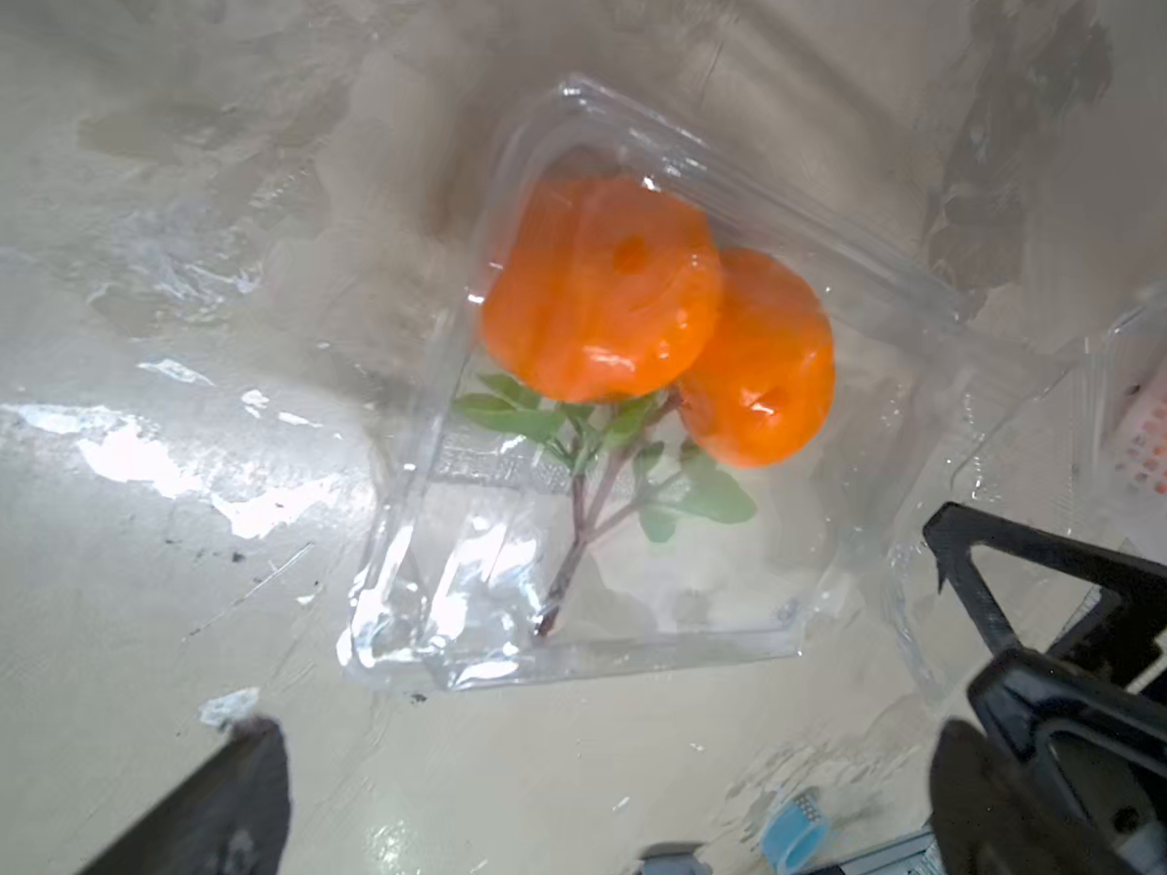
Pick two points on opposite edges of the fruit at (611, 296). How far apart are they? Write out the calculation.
Physical size ≈ 5.8 cm
Opposite edges: (508, 253), (710, 338)
Size in pixels = √((710 - 508)² + (338 - 253)²) = 219 px
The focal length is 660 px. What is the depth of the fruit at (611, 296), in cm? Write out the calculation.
Depth = focal length × physical size / size in pixels = 660 × 5.8 / 219 = 17.5 cm
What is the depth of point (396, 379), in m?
0.188
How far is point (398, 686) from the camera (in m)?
0.238
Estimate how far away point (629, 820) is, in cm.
36.4
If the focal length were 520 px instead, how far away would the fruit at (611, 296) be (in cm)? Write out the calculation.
Depth = focal length × physical size / size in pixels = 520 × 5.8 / 219 = 13.8 cm
